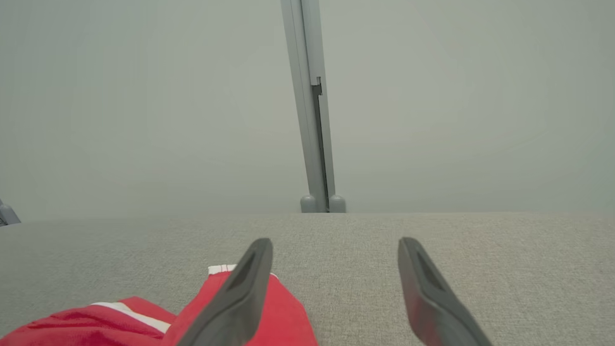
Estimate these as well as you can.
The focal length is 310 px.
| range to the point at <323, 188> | 77 cm |
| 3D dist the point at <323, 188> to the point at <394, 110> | 25 cm |
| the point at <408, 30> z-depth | 59 cm |
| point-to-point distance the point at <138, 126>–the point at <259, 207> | 34 cm |
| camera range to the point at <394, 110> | 65 cm |
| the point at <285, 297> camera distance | 23 cm |
